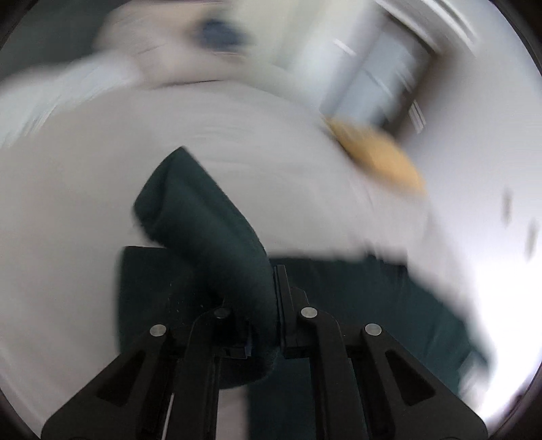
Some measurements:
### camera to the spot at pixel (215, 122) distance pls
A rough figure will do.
22 inches

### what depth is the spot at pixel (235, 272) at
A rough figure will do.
3 inches

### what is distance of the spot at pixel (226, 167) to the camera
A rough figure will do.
16 inches

